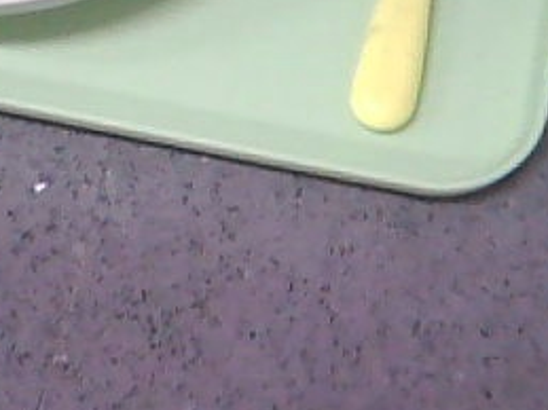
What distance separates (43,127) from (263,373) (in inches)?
4.50

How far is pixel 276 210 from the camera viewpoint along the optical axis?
1.142 ft

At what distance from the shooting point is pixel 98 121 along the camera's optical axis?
1.140ft

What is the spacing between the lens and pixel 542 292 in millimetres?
340

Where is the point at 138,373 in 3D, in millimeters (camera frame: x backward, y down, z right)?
(-325, 53, -43)

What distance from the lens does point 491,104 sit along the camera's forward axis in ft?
1.19

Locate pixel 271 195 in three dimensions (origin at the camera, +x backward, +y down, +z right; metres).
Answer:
(-0.350, -0.003, -0.001)

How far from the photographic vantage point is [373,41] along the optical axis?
0.36m

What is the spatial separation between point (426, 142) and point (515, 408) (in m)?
0.09

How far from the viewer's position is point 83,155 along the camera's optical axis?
354mm

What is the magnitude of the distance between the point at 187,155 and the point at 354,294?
2.92 inches

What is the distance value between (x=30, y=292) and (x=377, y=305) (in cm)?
11.3

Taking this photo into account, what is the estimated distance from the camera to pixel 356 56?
1.212 feet

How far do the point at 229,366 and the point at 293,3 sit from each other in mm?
133

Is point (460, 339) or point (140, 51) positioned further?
point (140, 51)

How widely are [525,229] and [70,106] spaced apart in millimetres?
157

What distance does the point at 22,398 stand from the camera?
32.1 cm

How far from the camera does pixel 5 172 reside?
351 mm

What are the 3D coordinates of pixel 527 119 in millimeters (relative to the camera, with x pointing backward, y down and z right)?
(-355, -28, 83)
